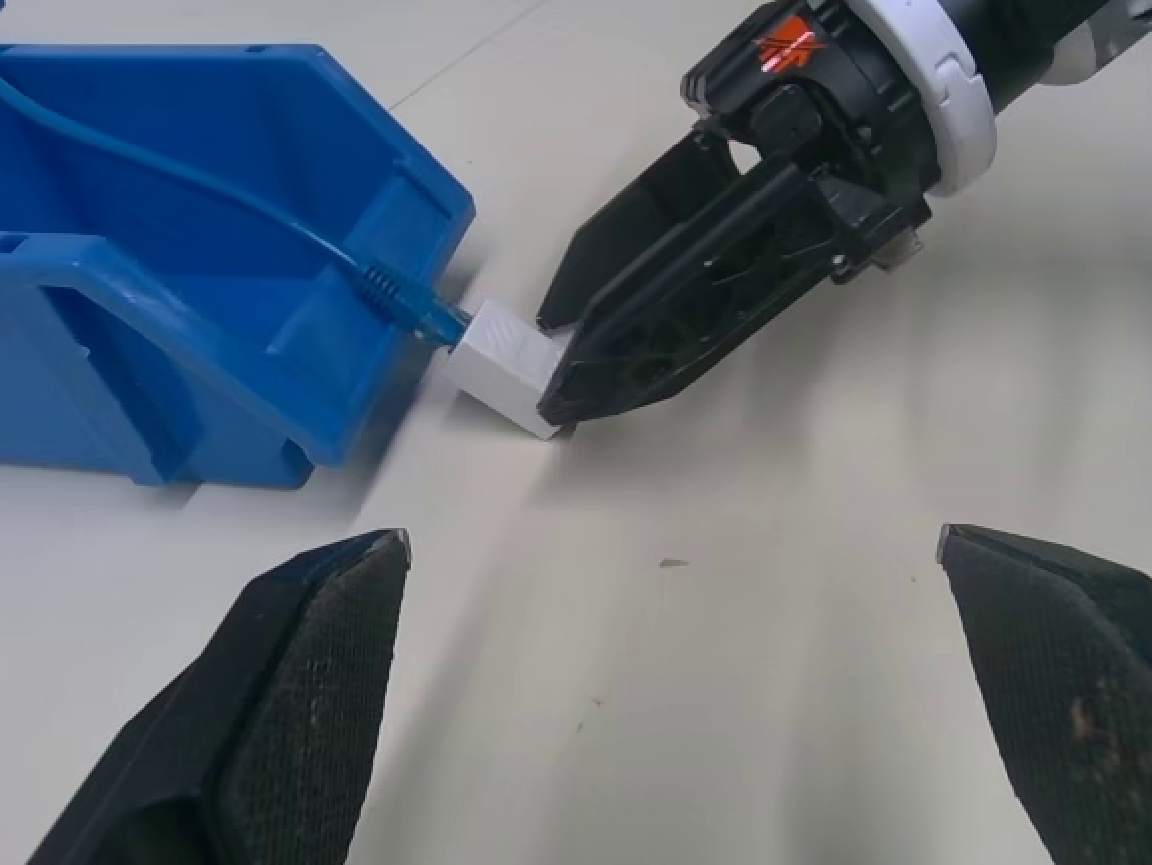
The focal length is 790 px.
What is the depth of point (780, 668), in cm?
17.2
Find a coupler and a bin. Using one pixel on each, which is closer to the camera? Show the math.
Coupler: pixel (515, 371), depth: about 20.7 cm
Bin: pixel (178, 297), depth: about 16.0 cm
Comparison: 16.0 < 20.7
Answer: bin
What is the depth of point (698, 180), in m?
0.218
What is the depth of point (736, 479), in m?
0.211
